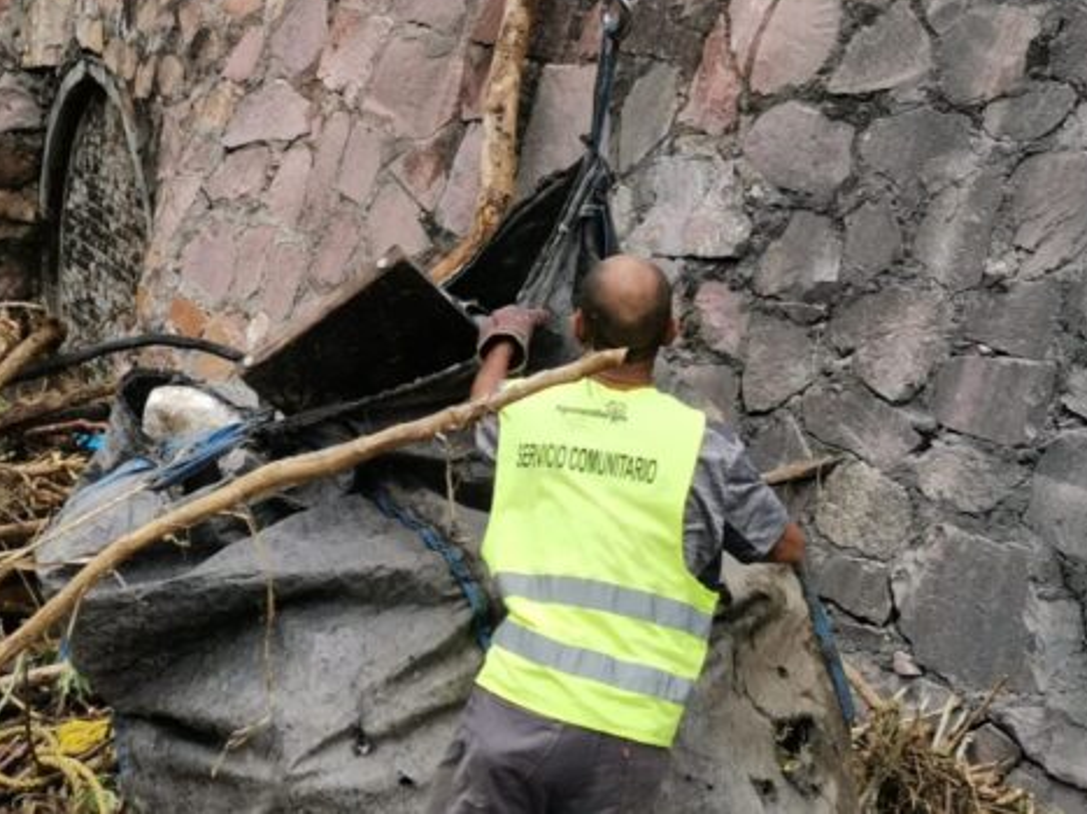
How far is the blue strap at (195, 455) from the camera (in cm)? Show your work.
Opposite edges: (152, 488), (249, 422)
Physical span ≈ 23.2 cm
Apparent span = √((249 − 152)² + (488 − 422)²) = 117 px
Focal length ≈ 1570 px
Distance from the camera = focal length × physical span ÷ apparent span = 1570 × 23.2 ÷ 117 = 311.3 cm
